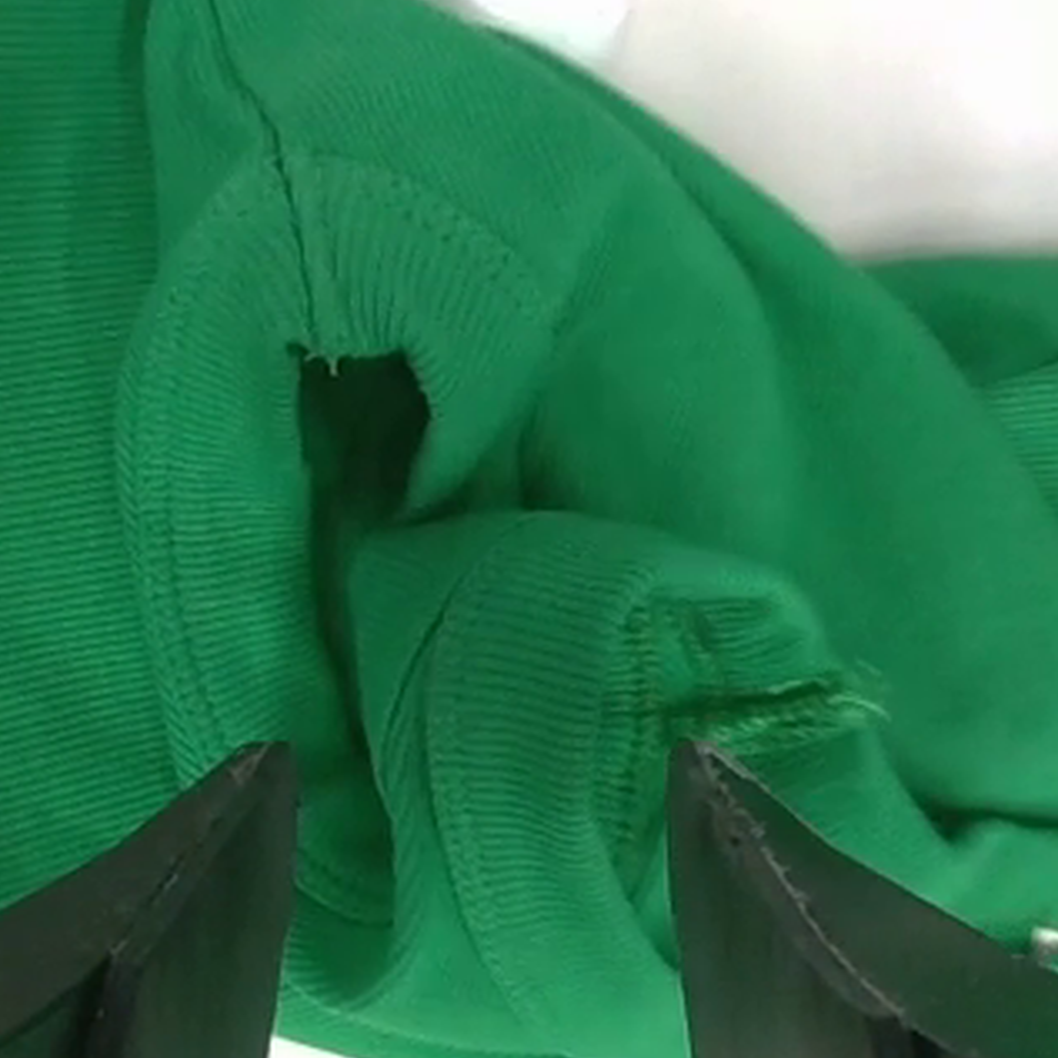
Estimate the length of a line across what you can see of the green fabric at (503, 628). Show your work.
Physical size ≈ 14.1 cm
Opposite edges: (335, 1045), (697, 151)
Size in the image = √((697 - 335)² + (1045 - 151)²) = 965 px
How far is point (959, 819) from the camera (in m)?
0.223
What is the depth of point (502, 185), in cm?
16.3
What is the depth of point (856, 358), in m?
0.202
